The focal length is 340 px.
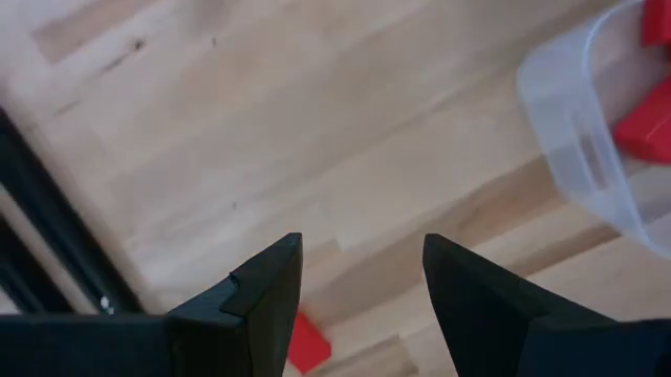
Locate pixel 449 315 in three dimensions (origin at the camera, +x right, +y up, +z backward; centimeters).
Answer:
(2.9, -3.3, -9.0)

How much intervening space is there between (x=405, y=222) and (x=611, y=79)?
0.180 meters

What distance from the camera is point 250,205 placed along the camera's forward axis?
0.870 feet

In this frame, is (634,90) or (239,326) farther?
(634,90)

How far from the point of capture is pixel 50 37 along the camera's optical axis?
23.8 centimetres

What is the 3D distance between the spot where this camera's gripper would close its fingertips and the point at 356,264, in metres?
0.171

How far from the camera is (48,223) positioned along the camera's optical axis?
0.260m

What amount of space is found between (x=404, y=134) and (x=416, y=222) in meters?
0.070

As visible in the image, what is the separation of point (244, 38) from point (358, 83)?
0.281 ft

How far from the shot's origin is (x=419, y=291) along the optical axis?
0.281 m

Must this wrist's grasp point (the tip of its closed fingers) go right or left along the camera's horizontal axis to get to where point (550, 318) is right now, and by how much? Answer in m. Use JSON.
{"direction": "right", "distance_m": 0.027}

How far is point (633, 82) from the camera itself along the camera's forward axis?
24.1 centimetres

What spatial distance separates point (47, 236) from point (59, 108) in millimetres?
99

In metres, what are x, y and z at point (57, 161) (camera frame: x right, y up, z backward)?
(-0.216, 0.023, -0.258)

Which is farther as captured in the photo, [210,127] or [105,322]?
[210,127]

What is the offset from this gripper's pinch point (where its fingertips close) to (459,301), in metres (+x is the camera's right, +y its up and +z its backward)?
(0.020, -0.008, 0.026)

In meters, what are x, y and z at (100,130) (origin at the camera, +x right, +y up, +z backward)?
(-0.179, 0.046, -0.253)

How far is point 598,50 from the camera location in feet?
0.778

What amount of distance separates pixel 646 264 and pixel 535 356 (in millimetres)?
305

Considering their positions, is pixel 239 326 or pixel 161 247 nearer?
pixel 239 326

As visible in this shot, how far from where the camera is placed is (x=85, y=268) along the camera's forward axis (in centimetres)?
26.7

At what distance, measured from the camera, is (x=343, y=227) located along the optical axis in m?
0.268

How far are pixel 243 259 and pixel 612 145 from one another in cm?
29.7

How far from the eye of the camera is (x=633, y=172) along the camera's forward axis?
25.6cm

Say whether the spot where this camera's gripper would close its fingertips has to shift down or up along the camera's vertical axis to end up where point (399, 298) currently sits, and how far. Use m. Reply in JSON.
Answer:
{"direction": "down", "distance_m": 0.070}
